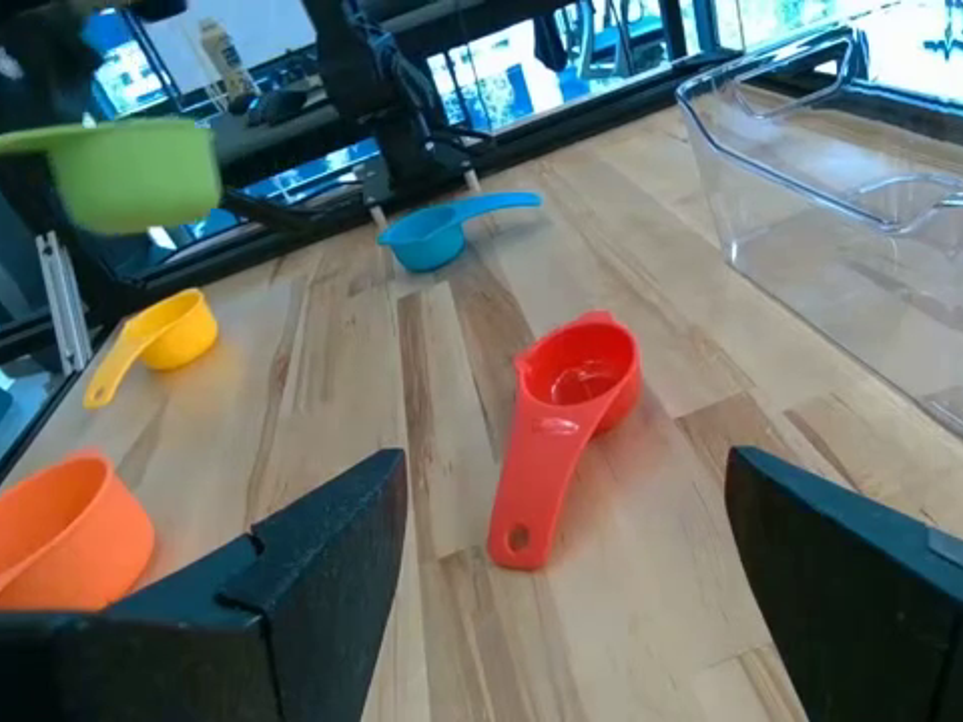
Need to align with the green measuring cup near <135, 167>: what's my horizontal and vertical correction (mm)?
left by 199 and up by 34

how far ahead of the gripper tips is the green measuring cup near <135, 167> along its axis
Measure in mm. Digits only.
239

